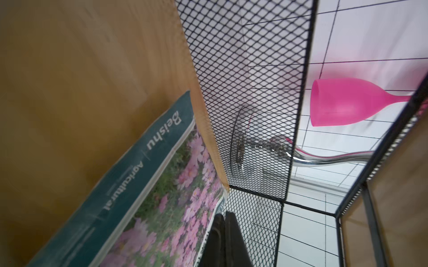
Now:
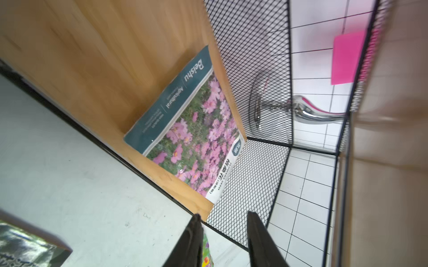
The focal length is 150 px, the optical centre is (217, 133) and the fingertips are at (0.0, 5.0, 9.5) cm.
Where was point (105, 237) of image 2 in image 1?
out of view
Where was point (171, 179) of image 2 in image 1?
out of view
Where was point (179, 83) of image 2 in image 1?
[136, 157]
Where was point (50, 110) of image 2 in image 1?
out of view
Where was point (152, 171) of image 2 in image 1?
out of view
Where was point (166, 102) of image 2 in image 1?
[105, 201]
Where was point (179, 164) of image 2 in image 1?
out of view
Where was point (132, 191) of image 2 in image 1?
out of view
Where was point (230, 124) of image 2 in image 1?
[214, 186]
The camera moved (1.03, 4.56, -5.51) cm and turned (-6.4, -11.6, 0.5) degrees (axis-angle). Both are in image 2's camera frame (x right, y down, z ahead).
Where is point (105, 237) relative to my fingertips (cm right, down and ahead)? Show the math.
Same point in image 1: out of view, so can't triangulate
Depth by eye: about 12.8 cm
Right of the camera: about -9.6 cm
Down from the camera: about 8.4 cm
From the fingertips = (right, down, depth) - fingertips = (-9.6, 8.4, 12.8) - (0.0, 5.0, 9.5) = (-9.6, 3.4, 3.3) cm
If I closed now, would that point be between the fingertips? no
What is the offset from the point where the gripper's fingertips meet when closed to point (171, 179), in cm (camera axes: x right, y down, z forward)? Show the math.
Same point in image 1: out of view, so can't triangulate
Depth by eye: about 15.7 cm
Right of the camera: about -4.9 cm
Down from the camera: about 4.6 cm
From the fingertips = (right, down, depth) - fingertips = (-4.9, 4.6, 15.7) - (0.0, 5.0, 9.5) = (-4.9, -0.4, 6.2) cm
If I closed now, would that point be between the fingertips? no
